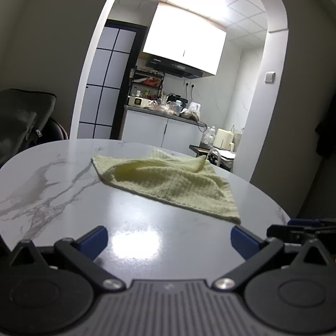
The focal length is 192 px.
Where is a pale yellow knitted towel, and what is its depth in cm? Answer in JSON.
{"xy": [171, 181], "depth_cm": 30.8}
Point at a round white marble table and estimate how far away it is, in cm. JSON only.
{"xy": [49, 186], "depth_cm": 22.5}
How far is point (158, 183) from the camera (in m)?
0.304
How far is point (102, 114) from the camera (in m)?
2.415
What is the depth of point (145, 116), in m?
2.076
